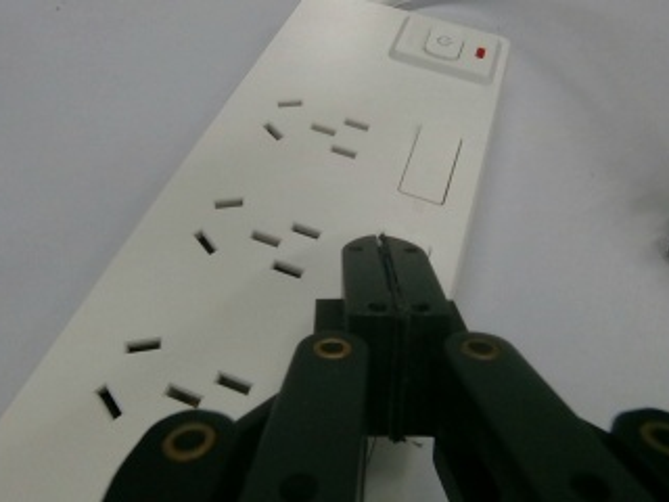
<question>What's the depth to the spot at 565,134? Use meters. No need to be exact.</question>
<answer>0.19 m.</answer>
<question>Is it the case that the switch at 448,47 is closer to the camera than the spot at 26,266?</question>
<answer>No.</answer>
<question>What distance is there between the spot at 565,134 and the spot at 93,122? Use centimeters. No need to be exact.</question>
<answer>19 cm.</answer>
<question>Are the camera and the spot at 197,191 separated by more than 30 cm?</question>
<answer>No.</answer>
